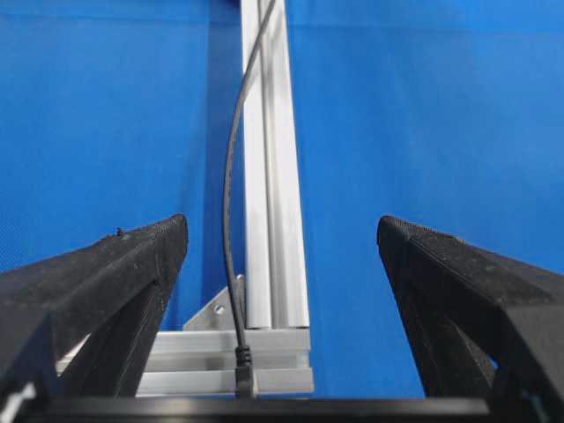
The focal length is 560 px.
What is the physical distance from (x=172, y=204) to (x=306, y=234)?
80mm

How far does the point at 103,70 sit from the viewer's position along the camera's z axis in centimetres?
38.1

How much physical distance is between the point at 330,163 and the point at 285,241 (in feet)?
0.29

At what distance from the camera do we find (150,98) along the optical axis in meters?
0.37

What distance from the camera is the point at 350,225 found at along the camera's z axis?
33.2 cm

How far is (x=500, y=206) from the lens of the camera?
35.1 cm

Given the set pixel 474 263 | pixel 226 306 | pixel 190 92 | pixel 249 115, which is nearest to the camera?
pixel 474 263

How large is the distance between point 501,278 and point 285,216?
204 mm

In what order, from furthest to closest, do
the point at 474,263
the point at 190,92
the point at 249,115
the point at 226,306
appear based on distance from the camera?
the point at 190,92
the point at 249,115
the point at 226,306
the point at 474,263

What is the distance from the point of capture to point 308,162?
355 mm

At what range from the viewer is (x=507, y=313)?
81 millimetres

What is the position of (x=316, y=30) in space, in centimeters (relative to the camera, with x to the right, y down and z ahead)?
(3.4, -13.5, 42.6)

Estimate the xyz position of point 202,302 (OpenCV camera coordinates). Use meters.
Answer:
(-0.037, 0.050, 0.295)

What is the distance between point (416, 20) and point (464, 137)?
0.12m

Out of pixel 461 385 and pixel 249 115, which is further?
pixel 249 115

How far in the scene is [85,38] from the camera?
1.297 feet

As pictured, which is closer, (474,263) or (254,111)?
(474,263)

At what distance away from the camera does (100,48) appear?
0.39 meters

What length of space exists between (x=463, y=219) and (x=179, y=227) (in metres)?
0.24

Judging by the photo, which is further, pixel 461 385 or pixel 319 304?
pixel 319 304

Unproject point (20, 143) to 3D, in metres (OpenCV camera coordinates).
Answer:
(-0.154, -0.039, 0.342)

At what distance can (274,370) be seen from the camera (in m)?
0.25
